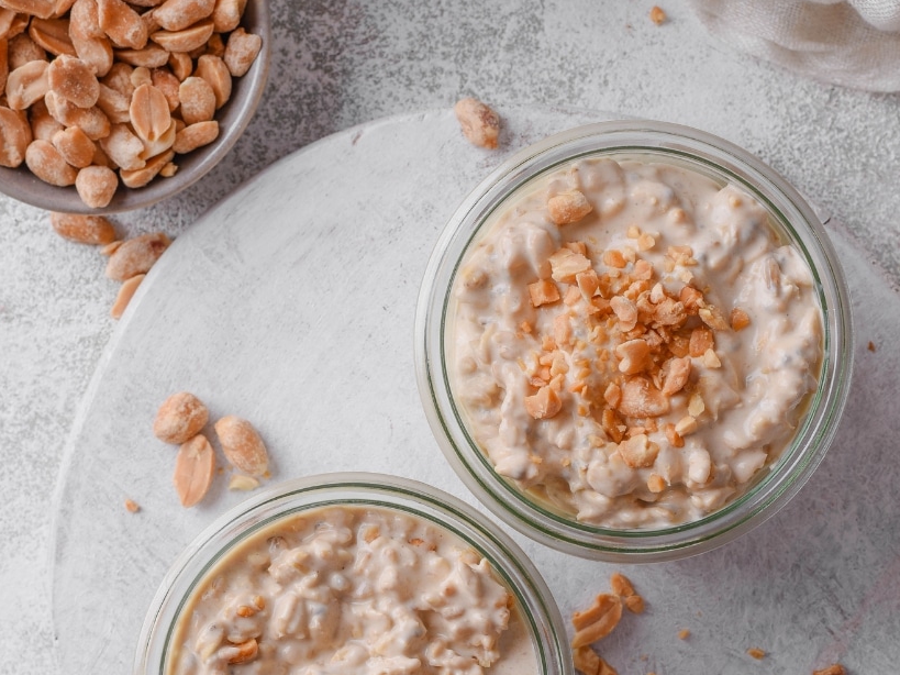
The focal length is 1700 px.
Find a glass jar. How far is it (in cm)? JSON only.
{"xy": [442, 343], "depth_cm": 43.4}
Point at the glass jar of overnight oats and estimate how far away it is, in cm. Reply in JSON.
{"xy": [633, 340], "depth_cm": 40.9}
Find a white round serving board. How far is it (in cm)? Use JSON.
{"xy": [773, 588], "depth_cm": 47.9}
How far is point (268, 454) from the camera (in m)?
0.475
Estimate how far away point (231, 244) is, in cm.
47.4
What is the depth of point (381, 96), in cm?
49.2
